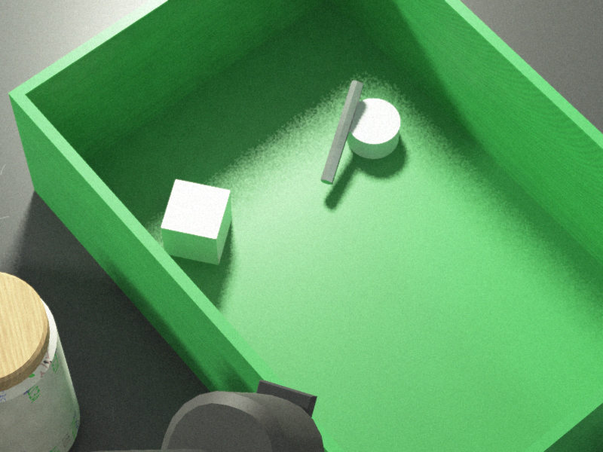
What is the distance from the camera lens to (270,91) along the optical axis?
1.21 meters

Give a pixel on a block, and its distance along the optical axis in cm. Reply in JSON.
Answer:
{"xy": [197, 221], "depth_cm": 112.4}

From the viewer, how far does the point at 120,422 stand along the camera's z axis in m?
1.10

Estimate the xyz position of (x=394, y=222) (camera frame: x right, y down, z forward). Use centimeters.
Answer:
(6.2, -0.2, 116.5)

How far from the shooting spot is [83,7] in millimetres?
1251

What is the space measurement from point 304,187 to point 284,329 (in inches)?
4.19

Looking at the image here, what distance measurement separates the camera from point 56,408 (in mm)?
1028

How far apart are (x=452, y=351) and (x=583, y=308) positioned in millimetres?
91

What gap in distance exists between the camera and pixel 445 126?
47.27 inches

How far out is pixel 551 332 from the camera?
1.13 meters

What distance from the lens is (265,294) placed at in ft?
3.74

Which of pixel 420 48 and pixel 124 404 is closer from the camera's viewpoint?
pixel 124 404

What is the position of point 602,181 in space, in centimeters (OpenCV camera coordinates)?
(18.6, -2.8, 108.1)

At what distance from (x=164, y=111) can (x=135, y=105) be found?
3.6 centimetres

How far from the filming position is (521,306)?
3.726 feet

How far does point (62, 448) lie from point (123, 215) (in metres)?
0.15

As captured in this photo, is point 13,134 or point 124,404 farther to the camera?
point 13,134
